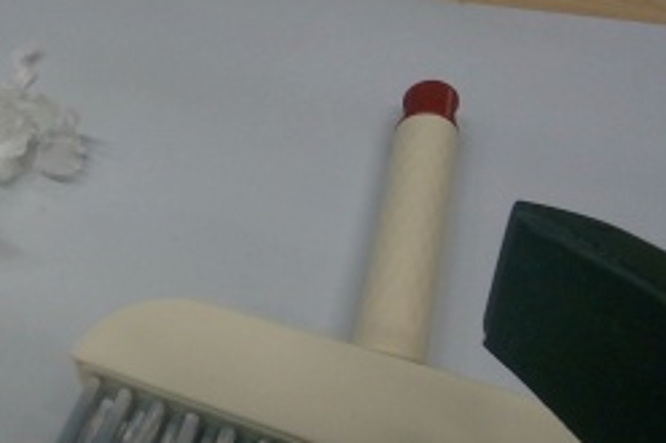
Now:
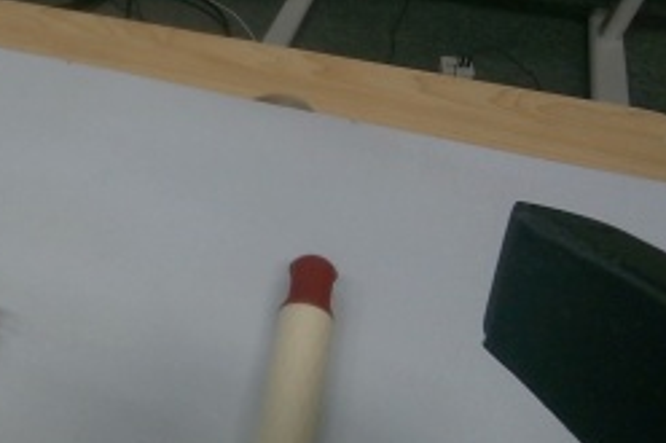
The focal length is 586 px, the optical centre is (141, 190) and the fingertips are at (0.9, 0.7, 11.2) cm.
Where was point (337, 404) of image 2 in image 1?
[466, 211]
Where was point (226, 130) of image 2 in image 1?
[325, 9]
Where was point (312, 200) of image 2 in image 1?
[422, 58]
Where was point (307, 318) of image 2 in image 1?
[431, 125]
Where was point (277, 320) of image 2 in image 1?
[395, 133]
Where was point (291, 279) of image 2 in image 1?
[408, 103]
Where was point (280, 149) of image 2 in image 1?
[383, 21]
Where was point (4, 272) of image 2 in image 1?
[96, 110]
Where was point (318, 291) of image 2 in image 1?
[440, 105]
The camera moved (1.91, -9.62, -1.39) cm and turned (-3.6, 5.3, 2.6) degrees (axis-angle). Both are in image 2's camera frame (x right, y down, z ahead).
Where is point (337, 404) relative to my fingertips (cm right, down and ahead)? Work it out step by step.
Same point in image 1: (466, 211)
Lens distortion: small
Corrected for the turn = (466, 211) rotated by (3.6, -5.3, -2.6) degrees = (398, 161)
Disparity in y = 161 - 404 = -243 px
Pixels from centre = 161 - 190 = -29 px
Depth = (focal length · move down - pixels from centre · move ahead) / disparity = (586 · (-9.62) - (-29) · (-1.39)) / (-243) = (-5637.32 - 40.31) / (-243) = -5677.63 / (-243) = 23.4 cm
Right of the camera = (x - centre x) · depth / focal length = (337 - 141) · 23.4 / 586 = 7.8 cm
Down from the camera = (y - centre y) · depth / focal length = (404 - 190) · 23.4 / 586 = 8.5 cm
Offset = (right, down, depth) - fingertips = (7.8, 8.5, 23.4) - (0.9, 0.7, 11.2) = (6.9, 7.8, 12.2) cm
Between the fingers? no
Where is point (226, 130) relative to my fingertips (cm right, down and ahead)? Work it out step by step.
Same point in image 1: (325, 9)
Lens distortion: small
Corrected for the turn = (325, 9) rotated by (3.6, -5.3, -2.6) degrees = (261, -34)
Disparity in y = -34 - 130 = -164 px
Pixels from centre = -34 - 190 = -224 px
Depth = (focal length · move down - pixels from centre · move ahead) / disparity = (586 · (-9.62) - (-224) · (-1.39)) / (-164) = (-5637.32 - 311.36) / (-164) = -5948.68 / (-164) = 36.3 cm
Right of the camera = (x - centre x) · depth / focal length = (226 - 141) · 36.3 / 586 = 5.3 cm
Down from the camera = (y - centre y) · depth / focal length = (130 - 190) · 36.3 / 586 = -3.7 cm
Offset = (right, down, depth) - fingertips = (5.3, -3.7, 36.3) - (0.9, 0.7, 11.2) = (4.4, -4.4, 25.1) cm
Between the fingers? no
